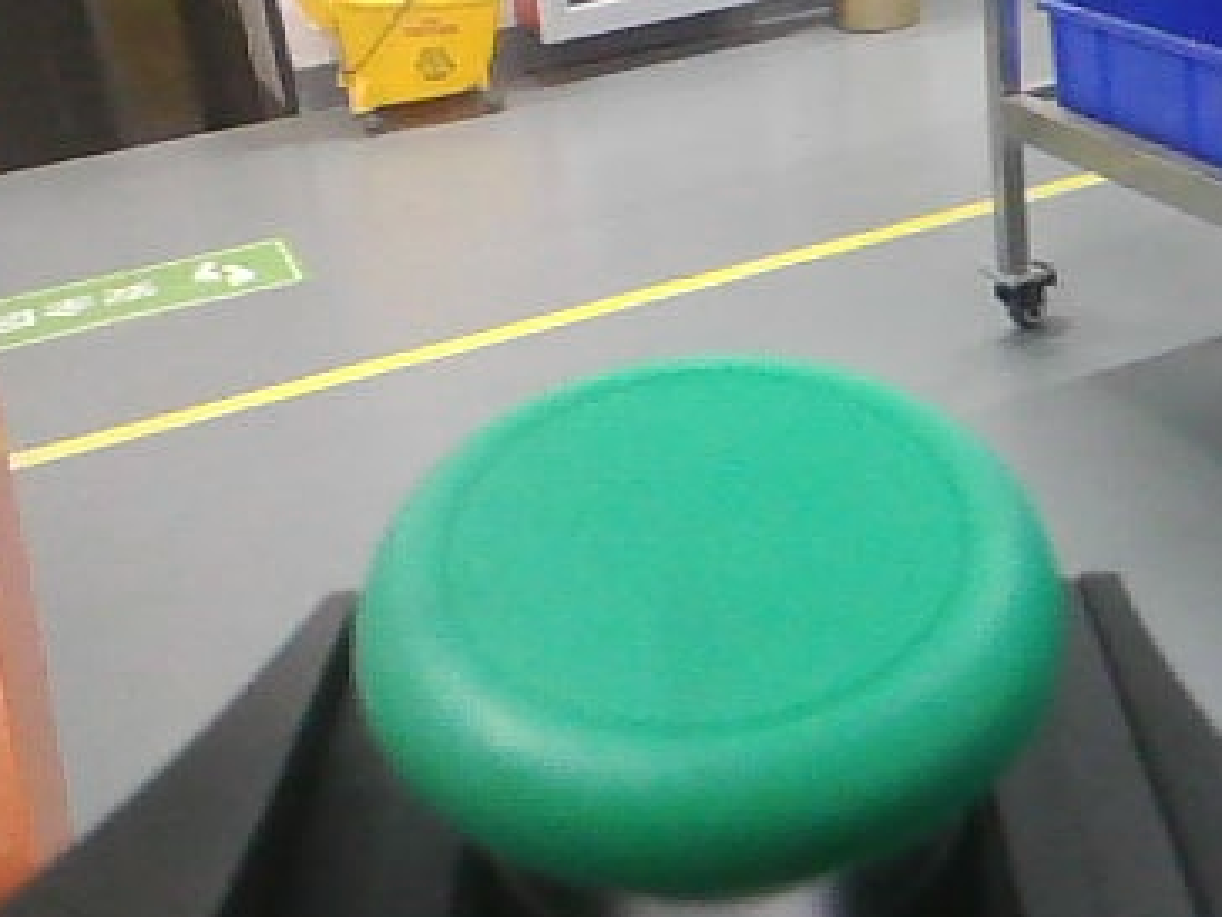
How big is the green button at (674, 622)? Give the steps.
Actual size ≈ 3.6 cm
Edges: (365, 592), (1054, 661)
Apparent size = √((1054 - 365)² + (661 - 592)²) = 692 px
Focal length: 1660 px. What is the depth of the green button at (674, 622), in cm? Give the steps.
Distance = focal length · actual size / apparent size = 1660 · 3.6 / 692 = 8.6 cm
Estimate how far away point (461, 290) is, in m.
3.026
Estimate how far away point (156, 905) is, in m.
0.080
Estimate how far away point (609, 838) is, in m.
0.076
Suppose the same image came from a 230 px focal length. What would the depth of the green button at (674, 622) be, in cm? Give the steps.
Distance = focal length · actual size / apparent size = 230 · 3.6 / 692 = 1.2 cm
